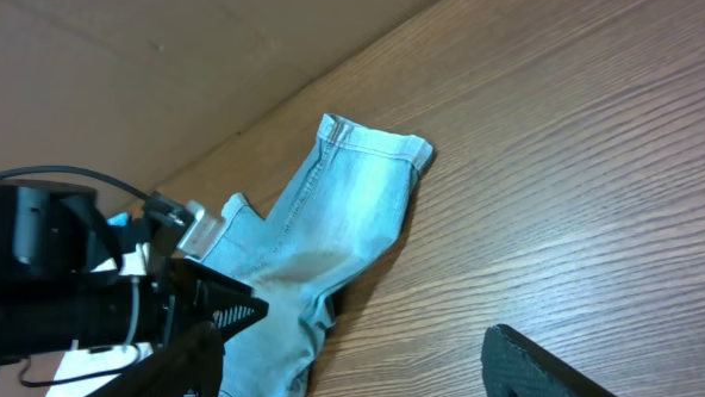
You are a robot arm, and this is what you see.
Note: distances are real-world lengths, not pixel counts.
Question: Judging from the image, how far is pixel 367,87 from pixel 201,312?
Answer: 39.4 centimetres

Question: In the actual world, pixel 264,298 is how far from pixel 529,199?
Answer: 36.6 centimetres

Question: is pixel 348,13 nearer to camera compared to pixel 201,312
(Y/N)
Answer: N

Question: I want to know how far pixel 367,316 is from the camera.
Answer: 46.8 centimetres

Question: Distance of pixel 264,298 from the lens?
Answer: 54.2 centimetres

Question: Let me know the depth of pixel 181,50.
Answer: 52.7 centimetres

